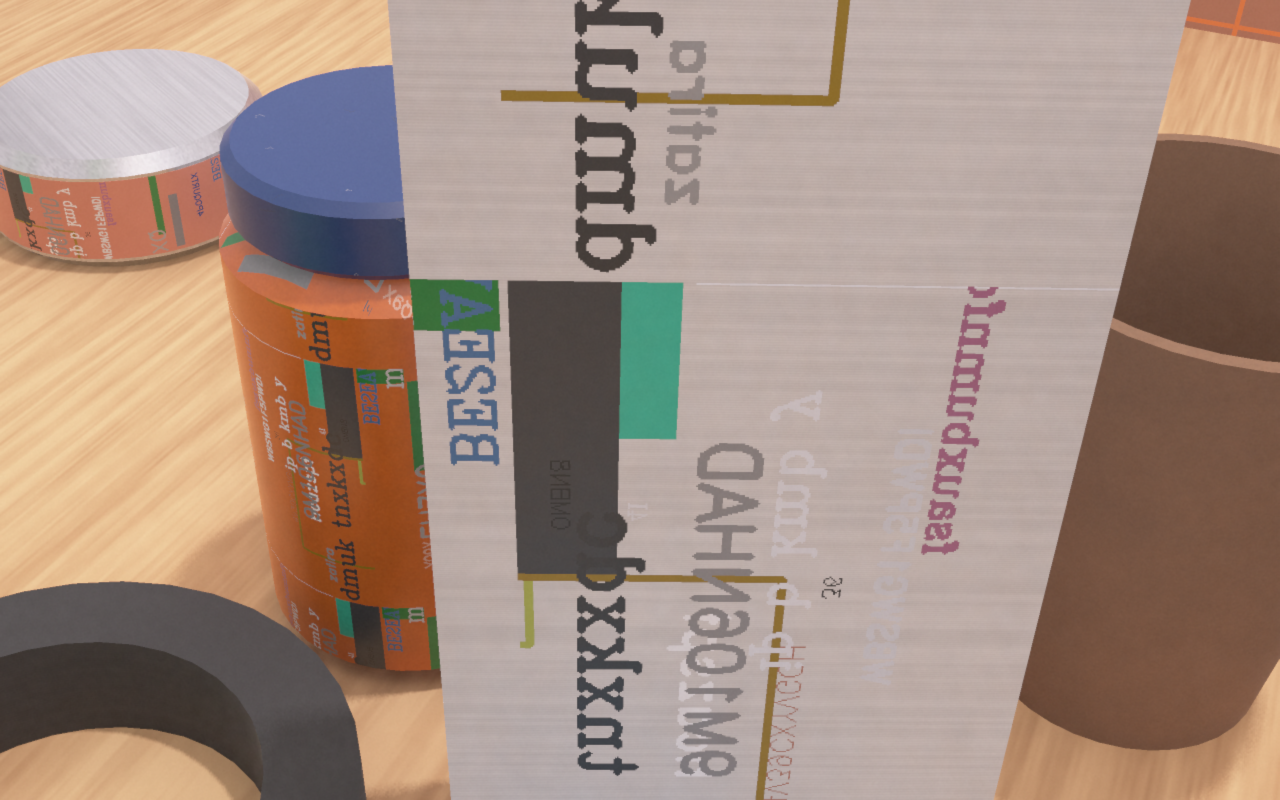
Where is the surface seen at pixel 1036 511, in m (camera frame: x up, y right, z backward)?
(-0.012, 0.044, -0.166)

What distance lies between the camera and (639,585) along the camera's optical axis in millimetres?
172

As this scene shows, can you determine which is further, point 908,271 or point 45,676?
point 45,676

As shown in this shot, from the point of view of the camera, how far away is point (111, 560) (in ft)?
1.122

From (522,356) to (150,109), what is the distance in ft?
1.101

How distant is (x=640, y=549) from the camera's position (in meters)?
0.169

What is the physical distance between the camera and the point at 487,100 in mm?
136

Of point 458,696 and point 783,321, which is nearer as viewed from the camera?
point 783,321

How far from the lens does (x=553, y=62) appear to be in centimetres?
13.4

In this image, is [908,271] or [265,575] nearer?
[908,271]

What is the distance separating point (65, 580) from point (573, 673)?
0.647 feet

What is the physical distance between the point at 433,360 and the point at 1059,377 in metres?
0.064

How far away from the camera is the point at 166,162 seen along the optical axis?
16.87 inches

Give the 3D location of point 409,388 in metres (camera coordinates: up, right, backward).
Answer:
(0.002, -0.041, -0.267)

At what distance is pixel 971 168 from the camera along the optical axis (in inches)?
5.55

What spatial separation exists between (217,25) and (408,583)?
36.8 centimetres

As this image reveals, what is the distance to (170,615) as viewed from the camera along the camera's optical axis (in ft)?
0.966

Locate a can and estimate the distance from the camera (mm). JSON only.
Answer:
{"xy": [117, 155], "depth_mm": 425}
